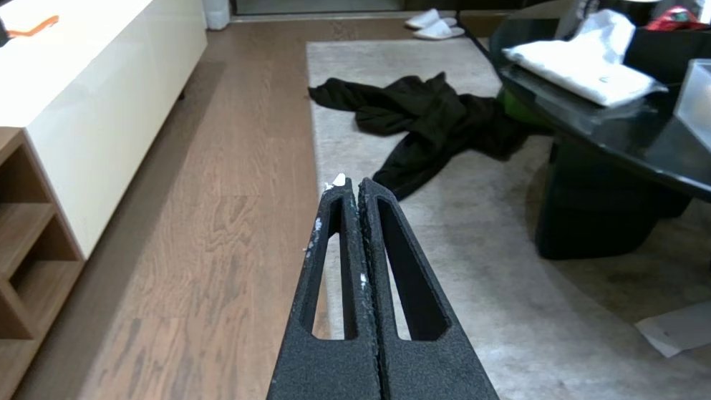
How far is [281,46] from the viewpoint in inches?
81.94

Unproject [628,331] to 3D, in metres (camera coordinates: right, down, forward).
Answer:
(0.518, 0.252, 0.925)

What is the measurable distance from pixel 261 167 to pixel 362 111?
400 mm

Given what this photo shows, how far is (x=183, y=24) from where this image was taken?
1.471m

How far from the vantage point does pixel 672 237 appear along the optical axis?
1142 mm

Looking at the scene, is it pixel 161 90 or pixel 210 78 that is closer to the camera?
pixel 161 90

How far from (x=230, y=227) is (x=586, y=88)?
79.2cm

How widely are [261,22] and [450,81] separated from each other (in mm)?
1062

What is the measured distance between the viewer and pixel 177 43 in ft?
4.617

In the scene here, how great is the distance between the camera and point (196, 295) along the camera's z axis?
3.122 ft

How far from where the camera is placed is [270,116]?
5.153 feet

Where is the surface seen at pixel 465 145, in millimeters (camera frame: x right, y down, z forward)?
(324, -162, 1432)

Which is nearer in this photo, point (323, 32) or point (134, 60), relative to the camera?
point (134, 60)

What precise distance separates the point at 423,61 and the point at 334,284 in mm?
1320

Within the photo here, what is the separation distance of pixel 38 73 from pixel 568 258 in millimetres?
1140

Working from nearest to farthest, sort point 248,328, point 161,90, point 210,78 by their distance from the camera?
point 248,328
point 161,90
point 210,78

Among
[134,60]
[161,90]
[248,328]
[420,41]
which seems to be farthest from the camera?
[420,41]

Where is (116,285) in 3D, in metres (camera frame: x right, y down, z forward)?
(-0.515, 0.184, 0.959)

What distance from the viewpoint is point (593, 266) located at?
106.2 cm

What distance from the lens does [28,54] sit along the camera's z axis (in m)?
0.878

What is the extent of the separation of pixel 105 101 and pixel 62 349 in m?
0.505

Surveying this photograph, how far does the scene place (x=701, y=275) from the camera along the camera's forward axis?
1048 millimetres

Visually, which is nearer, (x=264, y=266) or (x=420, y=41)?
(x=264, y=266)
